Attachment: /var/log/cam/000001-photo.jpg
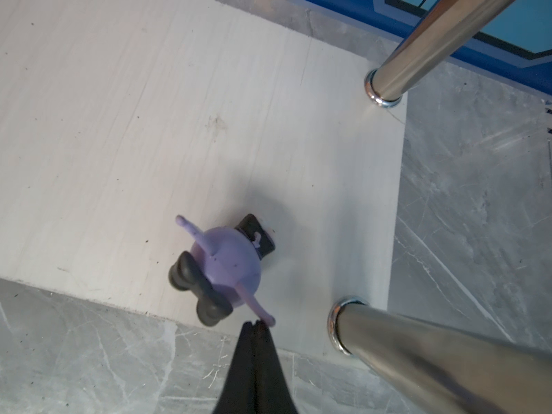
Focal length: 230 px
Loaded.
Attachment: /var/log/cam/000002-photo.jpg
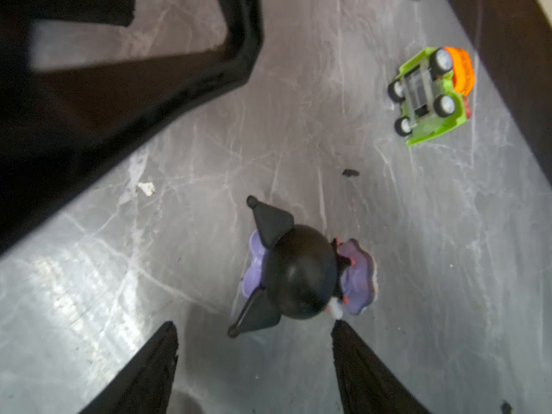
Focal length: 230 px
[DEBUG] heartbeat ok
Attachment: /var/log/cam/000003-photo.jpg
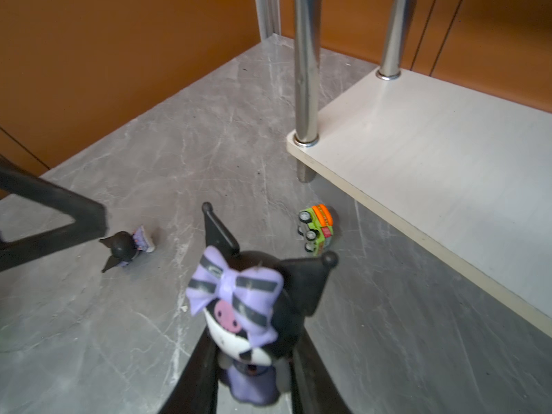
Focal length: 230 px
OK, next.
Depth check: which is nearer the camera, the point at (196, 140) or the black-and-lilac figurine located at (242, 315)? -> the black-and-lilac figurine located at (242, 315)
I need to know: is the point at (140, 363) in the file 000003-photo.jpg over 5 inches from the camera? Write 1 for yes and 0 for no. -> 1
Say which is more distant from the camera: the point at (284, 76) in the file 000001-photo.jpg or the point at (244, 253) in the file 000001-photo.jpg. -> the point at (284, 76) in the file 000001-photo.jpg
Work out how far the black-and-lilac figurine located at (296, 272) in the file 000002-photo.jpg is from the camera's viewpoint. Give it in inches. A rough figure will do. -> about 4 inches
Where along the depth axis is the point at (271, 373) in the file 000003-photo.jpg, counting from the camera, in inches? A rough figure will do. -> about 3 inches
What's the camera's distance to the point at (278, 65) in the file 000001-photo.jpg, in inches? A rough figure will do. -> about 6 inches
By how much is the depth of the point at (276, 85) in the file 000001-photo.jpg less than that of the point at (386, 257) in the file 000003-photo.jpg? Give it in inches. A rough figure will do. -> 4 inches
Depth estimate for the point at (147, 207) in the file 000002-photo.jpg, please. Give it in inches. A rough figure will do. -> about 4 inches
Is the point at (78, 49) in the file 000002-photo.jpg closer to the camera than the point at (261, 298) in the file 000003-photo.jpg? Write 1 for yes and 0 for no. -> 0
